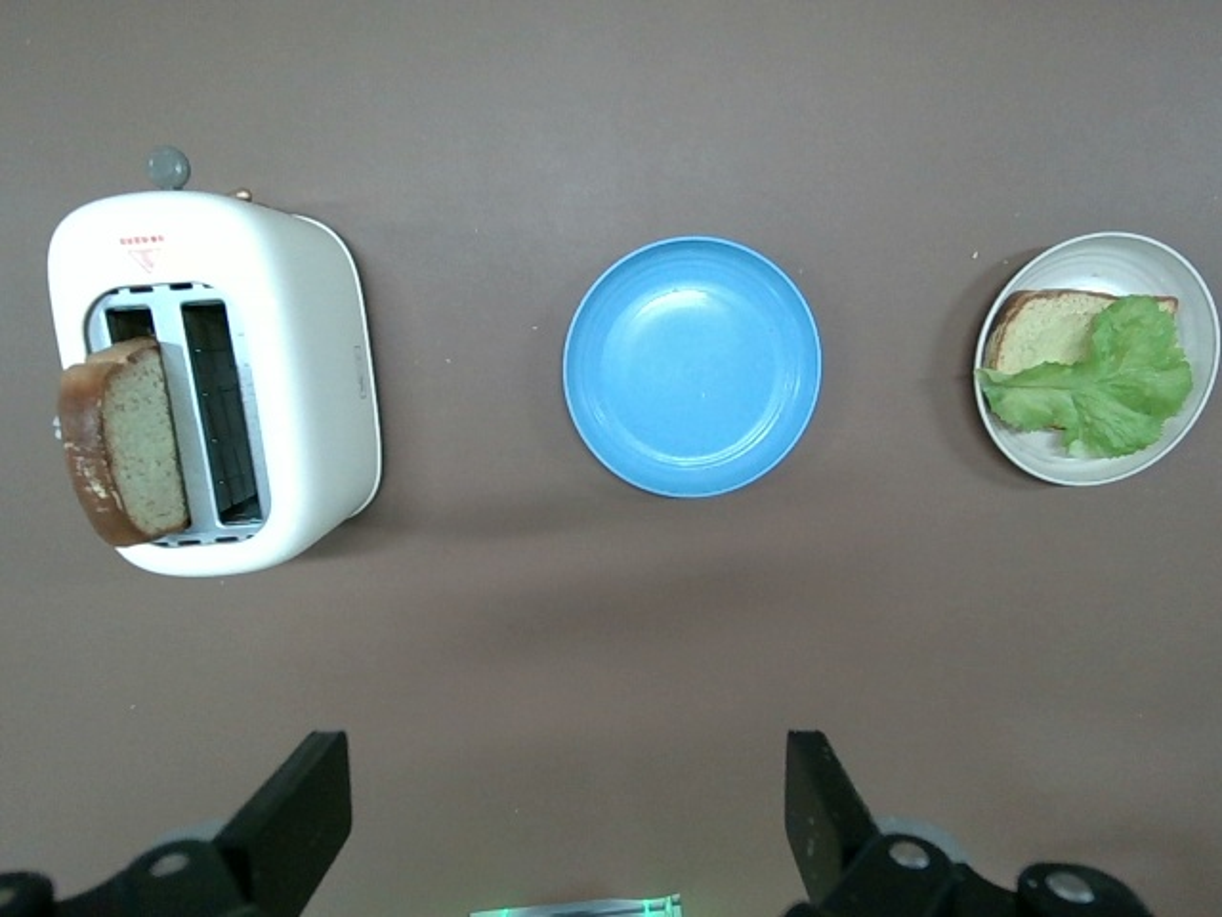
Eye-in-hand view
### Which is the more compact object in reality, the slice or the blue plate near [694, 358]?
The slice

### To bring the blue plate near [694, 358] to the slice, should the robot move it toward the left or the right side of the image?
Left

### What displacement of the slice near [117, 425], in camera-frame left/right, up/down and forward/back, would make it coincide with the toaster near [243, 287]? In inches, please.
Right: 1.8 inches, then up: 3.1 inches, then forward: 1.5 inches

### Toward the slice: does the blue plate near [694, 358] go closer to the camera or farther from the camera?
Closer

